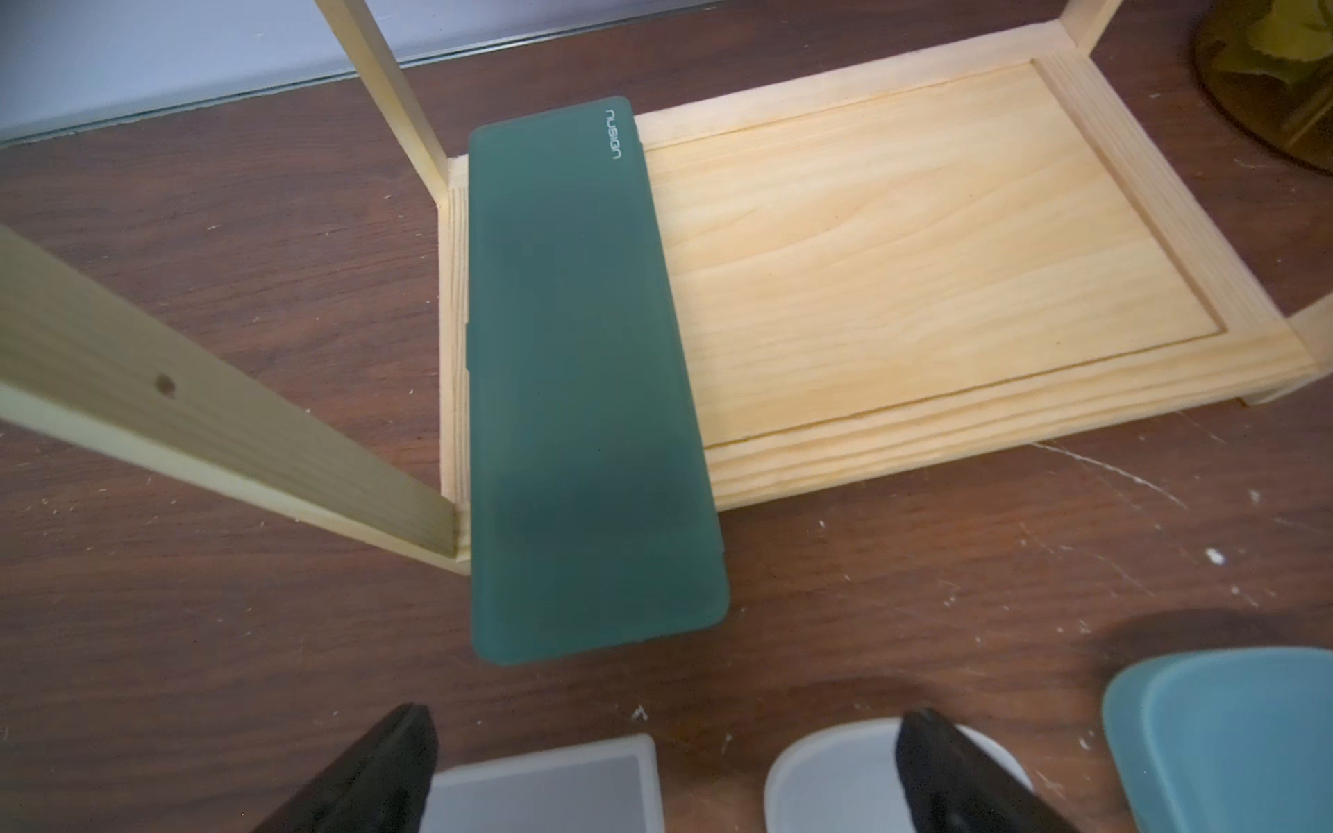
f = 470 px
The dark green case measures 7 cm across.
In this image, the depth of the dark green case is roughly 13 cm.
